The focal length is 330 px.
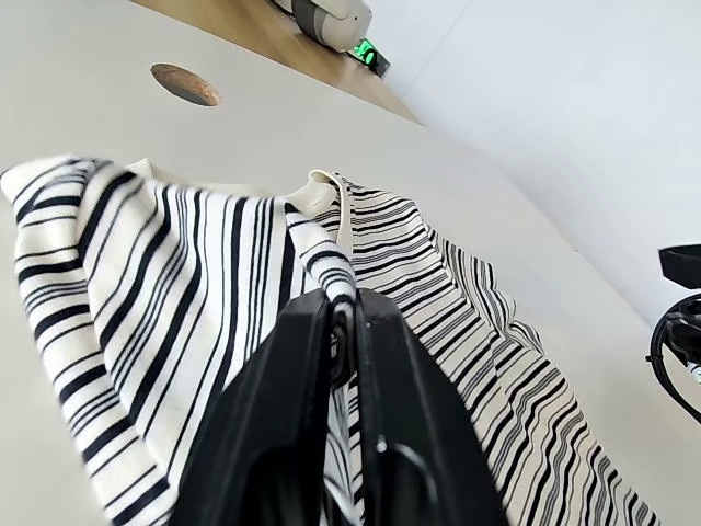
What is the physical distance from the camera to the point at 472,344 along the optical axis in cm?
23.7

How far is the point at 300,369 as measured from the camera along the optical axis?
2.46 inches

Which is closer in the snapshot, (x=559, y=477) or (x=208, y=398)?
(x=208, y=398)

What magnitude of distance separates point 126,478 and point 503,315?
28.1cm

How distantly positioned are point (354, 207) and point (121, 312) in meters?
0.185

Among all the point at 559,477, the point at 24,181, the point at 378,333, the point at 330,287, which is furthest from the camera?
the point at 559,477

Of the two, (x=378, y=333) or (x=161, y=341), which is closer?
(x=378, y=333)

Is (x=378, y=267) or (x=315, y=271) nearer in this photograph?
(x=315, y=271)

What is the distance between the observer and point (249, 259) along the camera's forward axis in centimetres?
14.2

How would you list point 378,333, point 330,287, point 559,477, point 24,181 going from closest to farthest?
point 378,333 < point 330,287 < point 24,181 < point 559,477

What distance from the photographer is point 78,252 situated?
0.124 m

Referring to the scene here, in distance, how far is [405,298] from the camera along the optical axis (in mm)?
230

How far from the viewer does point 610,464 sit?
0.862ft

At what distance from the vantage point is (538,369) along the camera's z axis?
0.876 feet

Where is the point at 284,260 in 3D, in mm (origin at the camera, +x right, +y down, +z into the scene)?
(-30, -9, 141)

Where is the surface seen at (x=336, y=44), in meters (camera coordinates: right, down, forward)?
(-0.030, -0.431, 0.605)

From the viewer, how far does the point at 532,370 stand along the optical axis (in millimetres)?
262

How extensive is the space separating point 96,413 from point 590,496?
0.284 meters

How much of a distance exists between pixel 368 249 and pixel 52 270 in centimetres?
17.5

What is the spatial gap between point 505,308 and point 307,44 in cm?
52.3

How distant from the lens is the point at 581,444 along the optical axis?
245mm

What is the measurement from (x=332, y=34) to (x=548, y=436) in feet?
2.207

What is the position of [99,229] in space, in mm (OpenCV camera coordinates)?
(-99, -20, 130)
